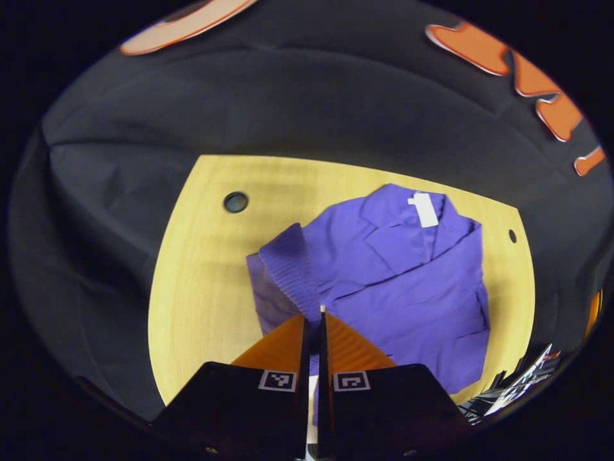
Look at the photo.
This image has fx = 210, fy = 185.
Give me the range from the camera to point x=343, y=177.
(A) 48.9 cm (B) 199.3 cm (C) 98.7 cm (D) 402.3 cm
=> A
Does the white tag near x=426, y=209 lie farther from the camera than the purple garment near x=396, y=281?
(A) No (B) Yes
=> B
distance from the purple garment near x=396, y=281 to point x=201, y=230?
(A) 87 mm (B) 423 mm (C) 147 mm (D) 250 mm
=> B
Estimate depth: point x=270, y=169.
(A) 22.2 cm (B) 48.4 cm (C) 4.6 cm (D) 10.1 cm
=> B
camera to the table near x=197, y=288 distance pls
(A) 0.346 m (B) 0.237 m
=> A
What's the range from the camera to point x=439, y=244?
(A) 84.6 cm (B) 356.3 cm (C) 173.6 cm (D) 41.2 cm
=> D
